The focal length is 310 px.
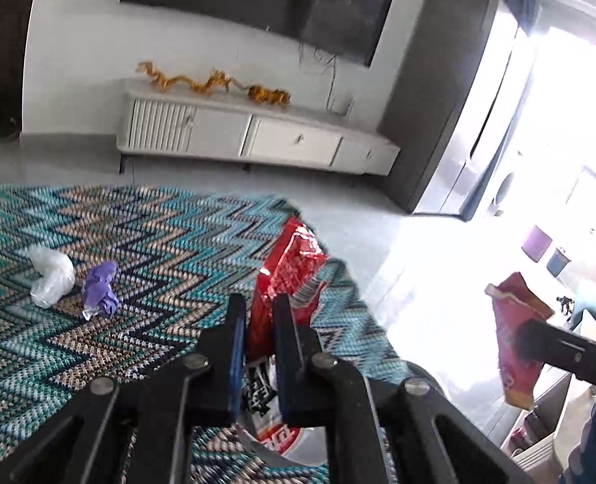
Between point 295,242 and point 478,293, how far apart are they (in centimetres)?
186.2

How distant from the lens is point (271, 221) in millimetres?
483

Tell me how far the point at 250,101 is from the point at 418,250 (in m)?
1.276

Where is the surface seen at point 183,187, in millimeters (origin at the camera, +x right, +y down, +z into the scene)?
(-537, -254, 1344)

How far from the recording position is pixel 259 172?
1.780 metres

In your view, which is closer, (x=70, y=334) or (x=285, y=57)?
(x=70, y=334)

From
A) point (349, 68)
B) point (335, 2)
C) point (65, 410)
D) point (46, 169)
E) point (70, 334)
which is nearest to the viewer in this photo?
point (65, 410)

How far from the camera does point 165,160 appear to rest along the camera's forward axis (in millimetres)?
1471

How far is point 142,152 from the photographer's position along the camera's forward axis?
124.5 cm

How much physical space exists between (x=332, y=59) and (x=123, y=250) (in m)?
1.854

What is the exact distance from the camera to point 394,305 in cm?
123.6

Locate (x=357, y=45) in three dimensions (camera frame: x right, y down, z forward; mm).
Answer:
(423, -1234, 1638)

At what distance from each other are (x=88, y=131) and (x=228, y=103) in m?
0.788

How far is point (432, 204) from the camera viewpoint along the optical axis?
2176mm

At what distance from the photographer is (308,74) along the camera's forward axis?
66.52 inches

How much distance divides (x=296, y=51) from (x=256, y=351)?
72.65 inches

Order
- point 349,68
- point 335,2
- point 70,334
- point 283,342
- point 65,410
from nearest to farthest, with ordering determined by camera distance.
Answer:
point 65,410 < point 283,342 < point 70,334 < point 335,2 < point 349,68

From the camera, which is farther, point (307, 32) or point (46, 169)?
point (307, 32)

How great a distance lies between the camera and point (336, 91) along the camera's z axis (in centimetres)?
187.1

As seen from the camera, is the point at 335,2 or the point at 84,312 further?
the point at 335,2

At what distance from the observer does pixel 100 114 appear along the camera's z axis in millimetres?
1242

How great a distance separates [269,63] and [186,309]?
1.640 m

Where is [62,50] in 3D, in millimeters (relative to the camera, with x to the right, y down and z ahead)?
(-1112, -923, 918)
